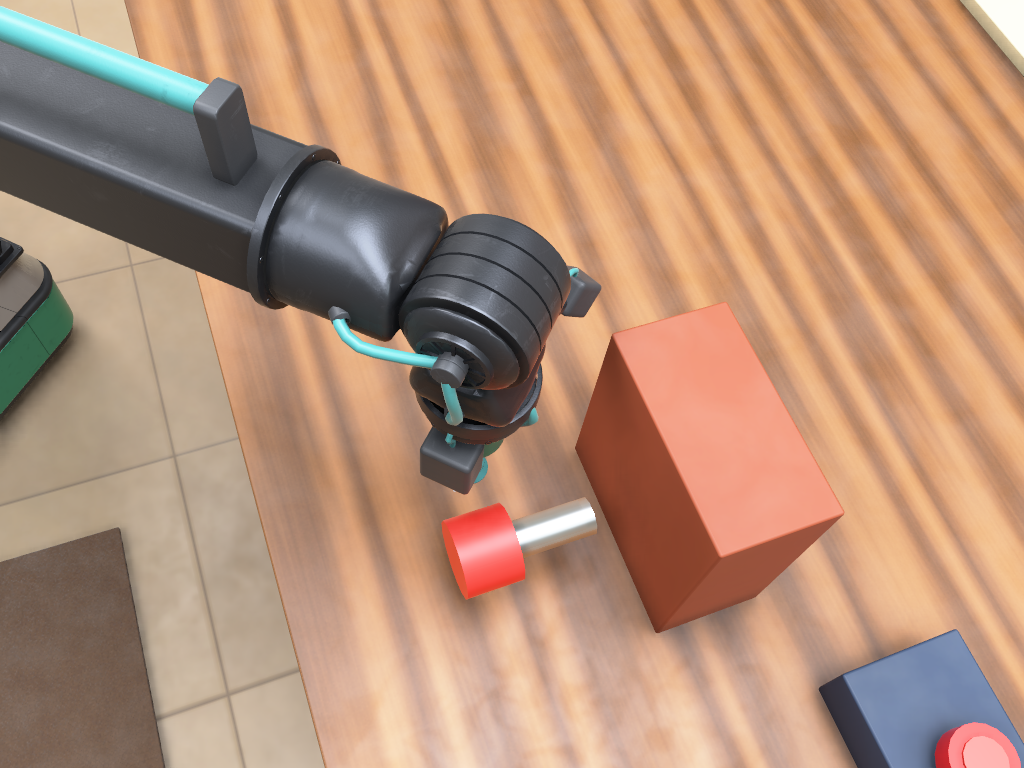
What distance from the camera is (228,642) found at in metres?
1.404

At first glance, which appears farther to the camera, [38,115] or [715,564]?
[715,564]

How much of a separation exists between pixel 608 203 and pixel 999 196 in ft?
1.215

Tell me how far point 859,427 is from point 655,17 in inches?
18.77

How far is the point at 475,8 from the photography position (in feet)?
3.093

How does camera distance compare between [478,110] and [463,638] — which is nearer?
[463,638]

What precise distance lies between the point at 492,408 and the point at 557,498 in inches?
9.41

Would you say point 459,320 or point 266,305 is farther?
point 266,305

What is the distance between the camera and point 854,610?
672 mm

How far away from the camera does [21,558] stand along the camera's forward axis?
1426mm

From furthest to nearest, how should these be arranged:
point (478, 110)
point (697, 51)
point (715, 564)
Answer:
point (697, 51) > point (478, 110) > point (715, 564)

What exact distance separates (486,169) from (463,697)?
45.6 cm

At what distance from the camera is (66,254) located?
1.712 m

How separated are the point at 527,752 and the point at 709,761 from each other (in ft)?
0.391

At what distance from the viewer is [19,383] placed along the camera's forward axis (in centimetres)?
150.2

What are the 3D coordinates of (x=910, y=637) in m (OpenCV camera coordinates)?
(0.281, 0.179, 0.665)

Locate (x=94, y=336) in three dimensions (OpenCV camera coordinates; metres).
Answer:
(-0.724, -0.082, 1.635)

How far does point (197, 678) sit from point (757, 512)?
110.1 cm

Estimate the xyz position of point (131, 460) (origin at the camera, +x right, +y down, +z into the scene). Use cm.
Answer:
(-61.8, 12.4, 153.1)

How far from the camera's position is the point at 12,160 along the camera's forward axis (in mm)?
462

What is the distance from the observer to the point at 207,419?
1.576 metres

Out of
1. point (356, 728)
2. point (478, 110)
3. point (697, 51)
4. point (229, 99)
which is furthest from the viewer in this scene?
point (697, 51)

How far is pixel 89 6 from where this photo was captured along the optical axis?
2.020m
